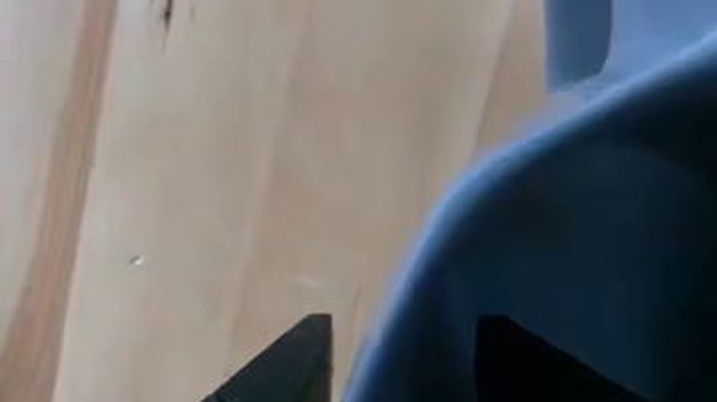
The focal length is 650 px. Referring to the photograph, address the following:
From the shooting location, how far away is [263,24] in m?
0.148

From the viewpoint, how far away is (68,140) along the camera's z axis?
0.156 m

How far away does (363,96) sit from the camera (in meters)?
0.148

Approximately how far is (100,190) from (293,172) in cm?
4.8

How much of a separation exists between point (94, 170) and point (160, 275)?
0.099 feet

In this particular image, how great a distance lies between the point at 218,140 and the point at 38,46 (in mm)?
49

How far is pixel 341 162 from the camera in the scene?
0.150m

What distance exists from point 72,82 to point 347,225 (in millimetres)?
74

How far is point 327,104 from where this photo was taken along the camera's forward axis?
5.85 inches

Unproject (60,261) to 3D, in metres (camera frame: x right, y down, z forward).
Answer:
(-0.075, 0.015, 0.160)

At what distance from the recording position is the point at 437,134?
14.7 centimetres

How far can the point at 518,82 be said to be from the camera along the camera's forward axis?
0.471 feet

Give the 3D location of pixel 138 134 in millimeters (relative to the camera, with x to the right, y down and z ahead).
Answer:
(-52, -16, 154)

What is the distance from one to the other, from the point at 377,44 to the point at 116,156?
0.068 metres

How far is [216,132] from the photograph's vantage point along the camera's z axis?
15.2cm

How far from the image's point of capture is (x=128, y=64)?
152 mm

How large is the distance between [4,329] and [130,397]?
37 millimetres

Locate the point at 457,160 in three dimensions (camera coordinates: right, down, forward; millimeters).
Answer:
(22, -9, 147)
